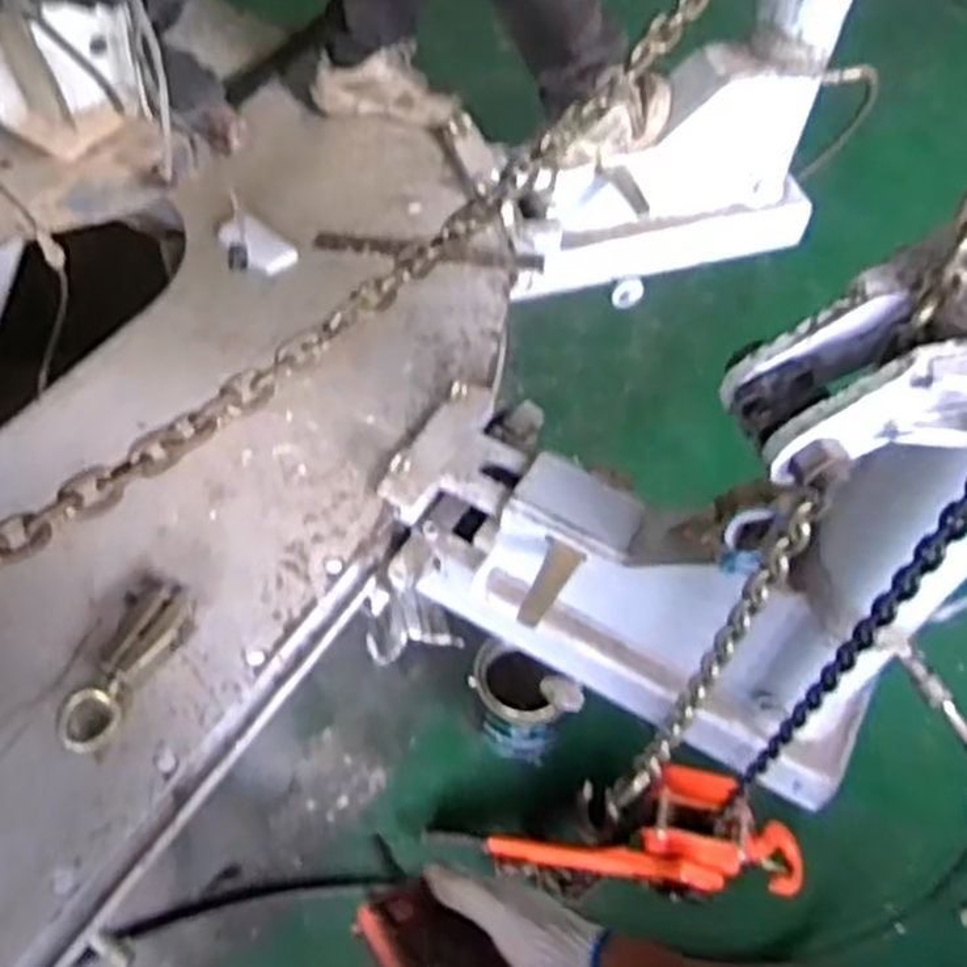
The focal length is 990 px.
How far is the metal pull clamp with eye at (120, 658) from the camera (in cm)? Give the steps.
Endpoints: (183, 586), (64, 747)
True size ≈ 21.9 cm
Apparent size = sqrt((183 - 64)^2 + (747 - 586)^2) = 200 px
Distance from the camera = focal length * true size / apparent size = 990 * 21.9 / 200 = 108.4 cm
